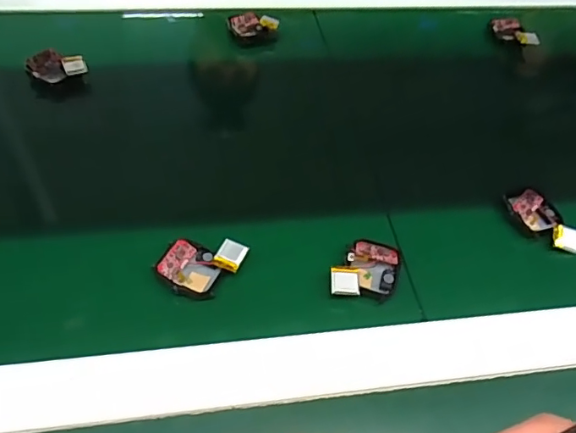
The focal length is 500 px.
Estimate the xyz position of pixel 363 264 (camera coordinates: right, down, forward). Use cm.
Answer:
(5.3, 3.4, 35.4)

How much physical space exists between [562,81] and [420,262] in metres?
1.123

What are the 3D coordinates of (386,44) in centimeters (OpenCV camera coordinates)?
(11.7, -20.3, 59.4)

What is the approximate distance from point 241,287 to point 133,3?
40.9cm

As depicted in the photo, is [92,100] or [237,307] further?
[92,100]

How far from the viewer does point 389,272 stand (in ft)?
1.172

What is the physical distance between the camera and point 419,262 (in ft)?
1.231

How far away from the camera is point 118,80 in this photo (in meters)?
0.863

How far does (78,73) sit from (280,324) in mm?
304

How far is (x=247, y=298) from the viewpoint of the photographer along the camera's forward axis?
1.108ft

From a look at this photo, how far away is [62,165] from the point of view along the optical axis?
0.813 meters

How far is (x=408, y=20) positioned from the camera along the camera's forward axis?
57.7cm

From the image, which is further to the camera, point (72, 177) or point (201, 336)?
point (72, 177)

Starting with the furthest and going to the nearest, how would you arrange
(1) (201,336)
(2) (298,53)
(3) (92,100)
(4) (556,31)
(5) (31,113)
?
(4) (556,31) → (3) (92,100) → (5) (31,113) → (2) (298,53) → (1) (201,336)

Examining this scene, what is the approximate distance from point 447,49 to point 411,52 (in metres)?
0.040

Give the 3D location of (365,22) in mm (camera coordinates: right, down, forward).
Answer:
(90, -225, 585)

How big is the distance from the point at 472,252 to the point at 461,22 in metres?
0.306

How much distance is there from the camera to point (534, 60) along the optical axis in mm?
1255

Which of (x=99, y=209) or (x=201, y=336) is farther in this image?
(x=99, y=209)

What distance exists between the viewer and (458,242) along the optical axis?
1.295ft

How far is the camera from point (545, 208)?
0.406 metres

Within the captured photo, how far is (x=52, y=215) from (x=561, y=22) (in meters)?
1.168

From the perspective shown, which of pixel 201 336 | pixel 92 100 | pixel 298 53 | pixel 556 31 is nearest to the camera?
pixel 201 336
